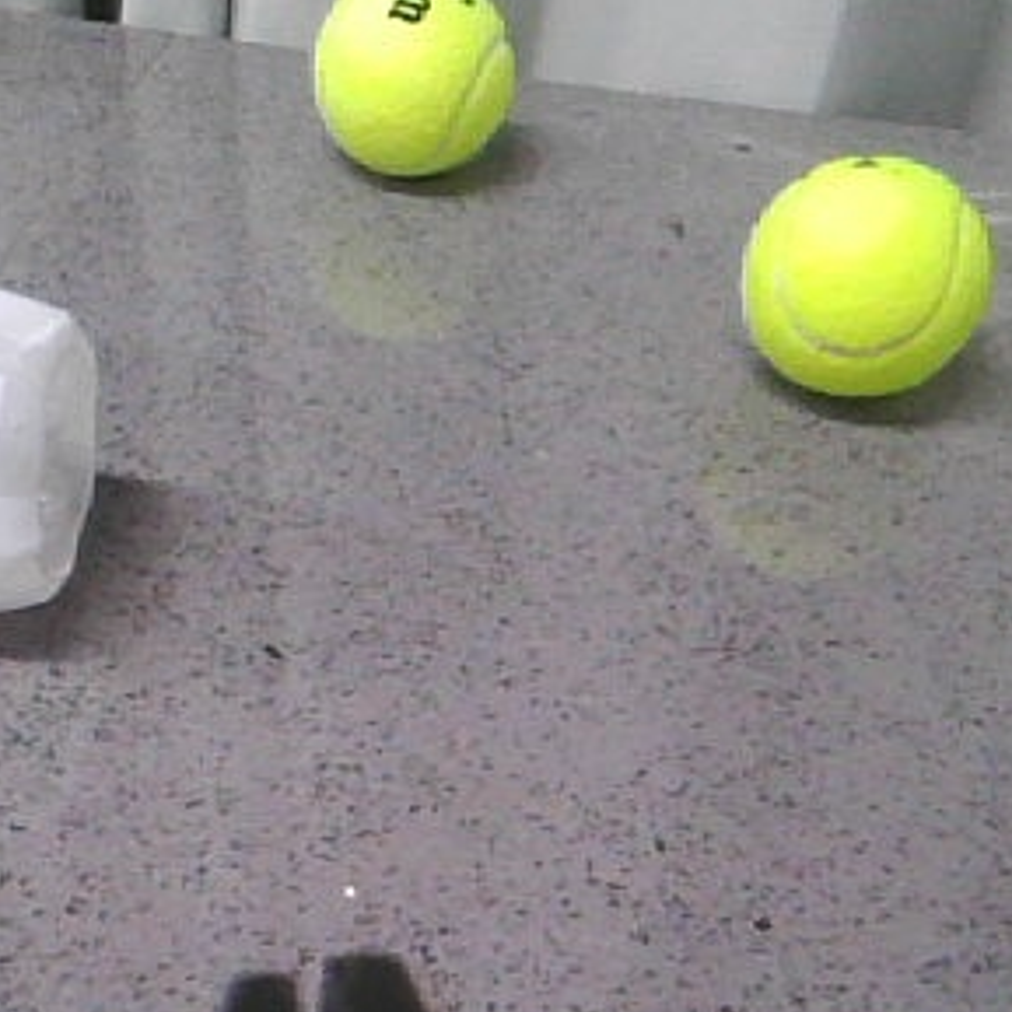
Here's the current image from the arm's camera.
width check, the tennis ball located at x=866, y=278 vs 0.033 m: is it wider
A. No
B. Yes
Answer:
B. Yes
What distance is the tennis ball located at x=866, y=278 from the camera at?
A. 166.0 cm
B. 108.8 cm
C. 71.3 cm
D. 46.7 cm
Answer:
D. 46.7 cm
